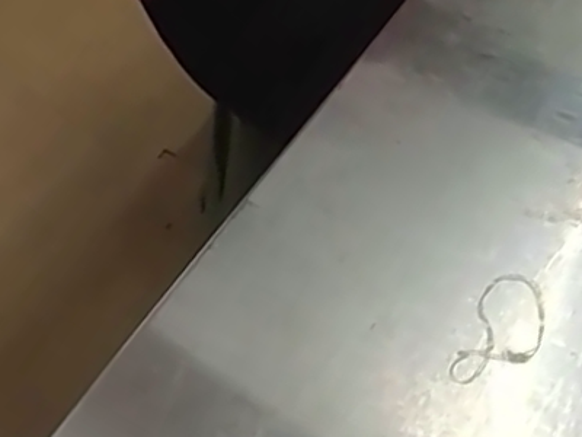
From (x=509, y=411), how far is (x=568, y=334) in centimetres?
4.7

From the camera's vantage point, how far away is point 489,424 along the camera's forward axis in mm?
324

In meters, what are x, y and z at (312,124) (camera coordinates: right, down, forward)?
(0.012, -0.053, 0.462)

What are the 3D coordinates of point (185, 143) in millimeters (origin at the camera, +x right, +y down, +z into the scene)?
(-179, -127, 1405)

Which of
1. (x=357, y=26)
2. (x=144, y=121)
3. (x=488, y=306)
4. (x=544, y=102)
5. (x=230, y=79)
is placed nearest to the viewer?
(x=488, y=306)

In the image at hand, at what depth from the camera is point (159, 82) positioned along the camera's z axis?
1.44 meters

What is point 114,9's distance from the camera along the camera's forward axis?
147.3 cm

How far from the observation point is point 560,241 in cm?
38.3

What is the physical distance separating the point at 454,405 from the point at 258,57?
0.41 metres

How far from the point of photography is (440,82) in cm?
47.5

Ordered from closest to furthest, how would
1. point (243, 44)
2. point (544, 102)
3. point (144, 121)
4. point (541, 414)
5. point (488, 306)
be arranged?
point (541, 414) → point (488, 306) → point (544, 102) → point (243, 44) → point (144, 121)

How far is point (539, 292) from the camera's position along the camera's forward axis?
1.197 ft

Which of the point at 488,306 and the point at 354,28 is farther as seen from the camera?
the point at 354,28

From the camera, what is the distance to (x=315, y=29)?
56.7 centimetres

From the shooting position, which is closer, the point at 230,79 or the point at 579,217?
the point at 579,217

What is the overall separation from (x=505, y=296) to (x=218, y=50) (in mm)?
444

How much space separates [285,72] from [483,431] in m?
0.39

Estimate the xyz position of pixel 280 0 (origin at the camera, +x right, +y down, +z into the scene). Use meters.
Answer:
(-0.008, -0.155, 0.587)

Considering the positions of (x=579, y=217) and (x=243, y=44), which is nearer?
(x=579, y=217)

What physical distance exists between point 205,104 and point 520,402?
1092 mm

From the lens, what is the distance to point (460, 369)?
1.126 ft

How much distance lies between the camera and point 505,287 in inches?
14.48

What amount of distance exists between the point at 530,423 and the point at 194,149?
1.11 metres
